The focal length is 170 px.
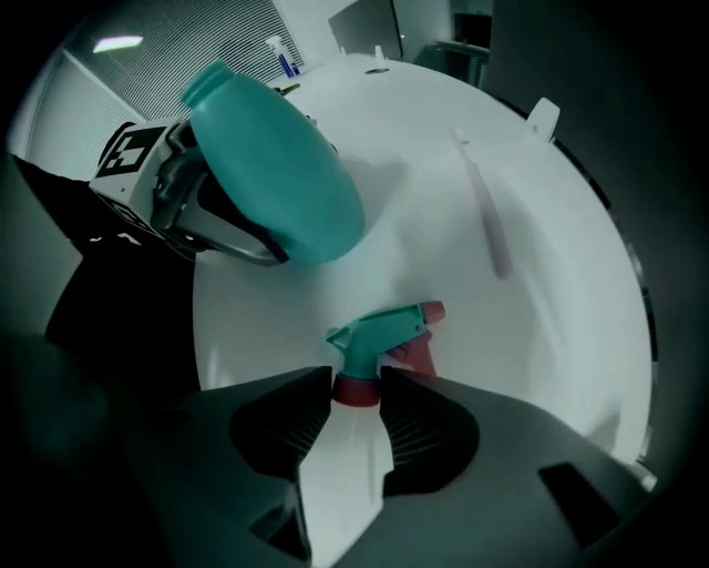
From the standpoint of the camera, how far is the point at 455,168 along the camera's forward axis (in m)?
0.134

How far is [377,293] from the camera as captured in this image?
0.415 feet

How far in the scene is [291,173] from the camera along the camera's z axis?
7.3 cm

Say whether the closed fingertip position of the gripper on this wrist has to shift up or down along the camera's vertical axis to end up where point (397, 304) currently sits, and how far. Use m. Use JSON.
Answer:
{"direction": "up", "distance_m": 0.039}

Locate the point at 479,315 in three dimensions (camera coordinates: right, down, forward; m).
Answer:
(0.090, 0.022, 0.106)

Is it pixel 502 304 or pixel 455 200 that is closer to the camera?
pixel 502 304

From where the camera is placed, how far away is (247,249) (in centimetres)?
9.4

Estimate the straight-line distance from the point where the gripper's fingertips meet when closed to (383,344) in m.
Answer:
0.029

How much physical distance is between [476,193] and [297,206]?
6.12 inches

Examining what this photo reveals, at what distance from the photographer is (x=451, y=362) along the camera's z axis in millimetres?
104

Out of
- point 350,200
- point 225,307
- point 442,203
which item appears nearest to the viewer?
point 350,200

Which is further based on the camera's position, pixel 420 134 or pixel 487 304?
pixel 420 134

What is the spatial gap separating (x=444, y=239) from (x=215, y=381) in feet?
0.890

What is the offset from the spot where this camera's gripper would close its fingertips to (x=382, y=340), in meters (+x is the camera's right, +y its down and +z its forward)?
(0.025, -0.016, 0.001)

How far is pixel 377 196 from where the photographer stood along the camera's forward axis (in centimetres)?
14.6

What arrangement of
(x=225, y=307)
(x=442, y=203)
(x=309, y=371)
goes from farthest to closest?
1. (x=225, y=307)
2. (x=442, y=203)
3. (x=309, y=371)

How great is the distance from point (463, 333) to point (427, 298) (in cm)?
3.7

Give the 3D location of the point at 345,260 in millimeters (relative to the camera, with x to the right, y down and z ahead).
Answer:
(-9, -21, 138)

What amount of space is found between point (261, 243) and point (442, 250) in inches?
5.12

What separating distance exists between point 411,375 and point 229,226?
0.140m

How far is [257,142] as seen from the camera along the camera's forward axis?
5.5 centimetres

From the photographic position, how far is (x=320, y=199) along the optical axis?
91mm

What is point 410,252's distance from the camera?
0.419 feet

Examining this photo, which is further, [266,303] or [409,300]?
[266,303]

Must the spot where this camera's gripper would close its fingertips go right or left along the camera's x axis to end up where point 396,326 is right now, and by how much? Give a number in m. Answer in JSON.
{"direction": "right", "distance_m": 0.034}

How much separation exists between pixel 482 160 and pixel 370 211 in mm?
139

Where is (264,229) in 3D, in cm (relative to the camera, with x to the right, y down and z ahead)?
(-5.8, -3.5, 9.5)
